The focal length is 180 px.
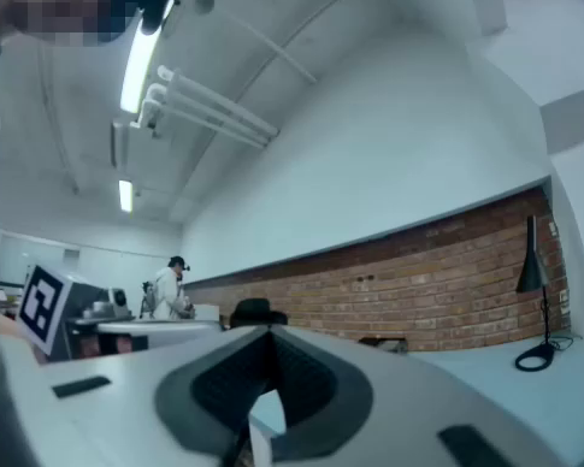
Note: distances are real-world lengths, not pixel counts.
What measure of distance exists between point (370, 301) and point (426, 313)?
1.055 ft

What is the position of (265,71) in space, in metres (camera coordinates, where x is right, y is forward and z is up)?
(-0.218, 1.393, 1.585)

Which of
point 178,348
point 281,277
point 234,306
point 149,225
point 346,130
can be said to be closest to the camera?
point 178,348

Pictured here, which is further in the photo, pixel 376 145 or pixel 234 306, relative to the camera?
pixel 234 306

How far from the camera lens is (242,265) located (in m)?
1.764

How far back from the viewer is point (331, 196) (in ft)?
3.858

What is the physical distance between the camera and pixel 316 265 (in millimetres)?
1322

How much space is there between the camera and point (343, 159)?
1.155m

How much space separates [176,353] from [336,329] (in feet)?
4.064

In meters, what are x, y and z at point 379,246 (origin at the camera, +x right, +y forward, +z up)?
(0.528, 1.033, -0.074)

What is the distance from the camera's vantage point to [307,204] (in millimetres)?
1313

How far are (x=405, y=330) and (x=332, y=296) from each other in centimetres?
49.4

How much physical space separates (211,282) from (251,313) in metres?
1.602

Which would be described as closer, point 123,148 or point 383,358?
point 383,358

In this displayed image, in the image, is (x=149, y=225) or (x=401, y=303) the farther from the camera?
(x=149, y=225)

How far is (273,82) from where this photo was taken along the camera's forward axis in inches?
59.62

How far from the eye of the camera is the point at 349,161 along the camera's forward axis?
1121mm

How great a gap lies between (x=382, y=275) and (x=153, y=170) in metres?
2.708

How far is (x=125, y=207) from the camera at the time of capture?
8.437 feet

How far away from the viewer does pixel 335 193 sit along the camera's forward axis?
1.163m

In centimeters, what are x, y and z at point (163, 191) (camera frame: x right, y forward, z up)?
(-247.4, 291.2, 82.6)

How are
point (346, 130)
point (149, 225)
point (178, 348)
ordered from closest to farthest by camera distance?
point (178, 348) < point (346, 130) < point (149, 225)

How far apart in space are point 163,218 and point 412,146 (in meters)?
4.712
